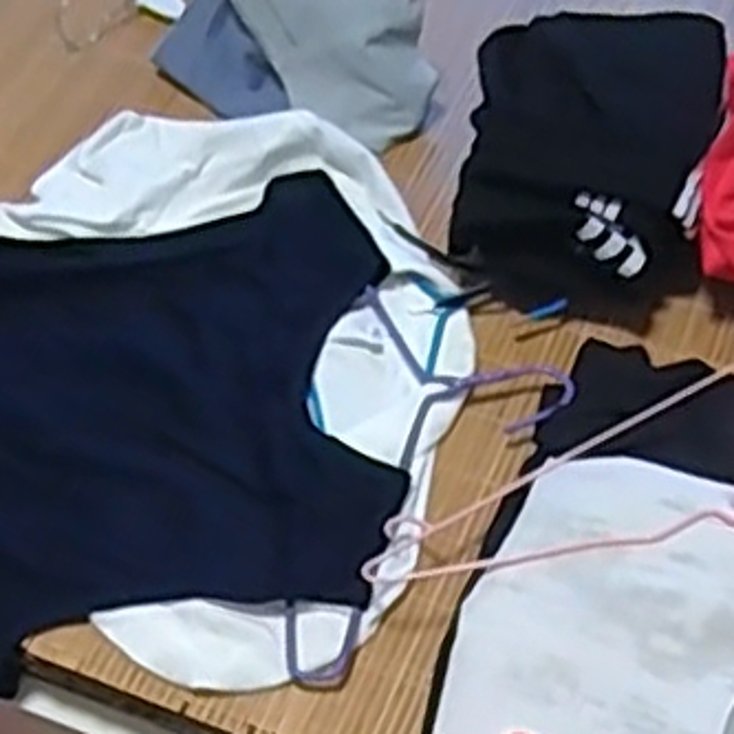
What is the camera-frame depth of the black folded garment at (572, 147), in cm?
91.9
